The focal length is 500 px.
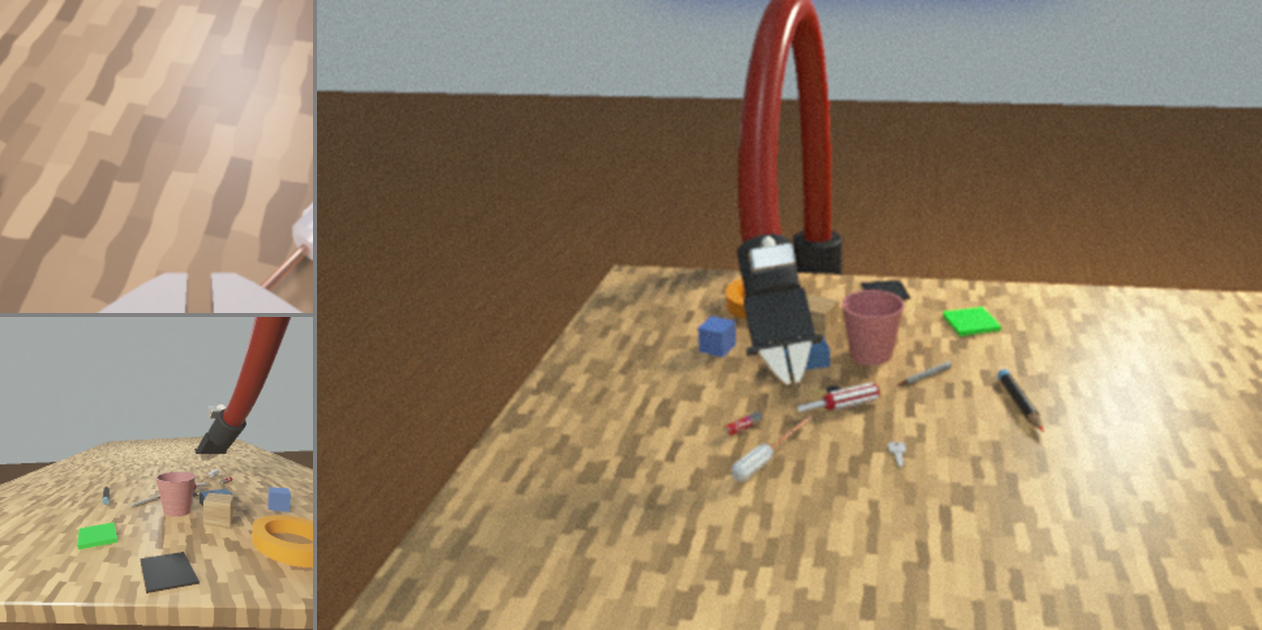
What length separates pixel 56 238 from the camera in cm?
22.6

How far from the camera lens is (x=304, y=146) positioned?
0.233 metres

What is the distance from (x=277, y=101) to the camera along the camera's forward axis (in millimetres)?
252

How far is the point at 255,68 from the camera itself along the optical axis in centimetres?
26.9

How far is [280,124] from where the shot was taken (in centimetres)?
24.3

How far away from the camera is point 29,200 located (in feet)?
0.789

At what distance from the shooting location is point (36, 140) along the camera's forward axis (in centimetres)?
26.2

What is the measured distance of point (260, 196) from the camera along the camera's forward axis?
0.221m
